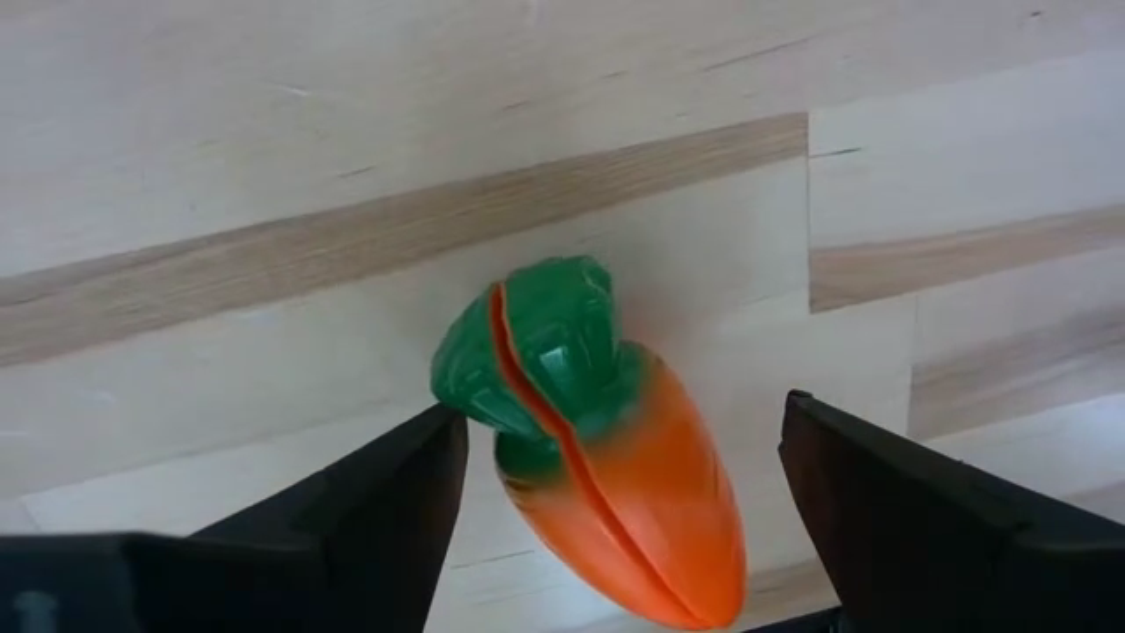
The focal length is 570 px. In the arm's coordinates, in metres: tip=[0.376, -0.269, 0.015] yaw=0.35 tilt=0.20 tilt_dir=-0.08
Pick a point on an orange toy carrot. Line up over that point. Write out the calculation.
Orange toy carrot: pixel (614, 484)
Spot straight below the gripper: (620, 422)
Offset right in the picture ≈ -0.006 m
Offset up in the picture ≈ 0.000 m
Picture right, in the arm's axes = (cos(yaw), sin(yaw)) = (cos(0.35), sin(0.35)) = (0.939, 0.343)
Picture up, in the arm's axes = (-sin(yaw), cos(yaw)) = (-0.343, 0.939)
Move = offset right × picture right + offset up × picture up = -0.006 × (0.939, 0.343) + 0.000 × (-0.343, 0.939) = (-0.006, -0.002) m
Target = tip + move = (0.376, -0.269) + (-0.006, -0.002) = (0.370, -0.271) m
Distance to move = √((-0.006)² + (-0.002)²) = 0.006 m
Lined up to begin with (within 0.02 m)? 0.006 < 0.02, so yes
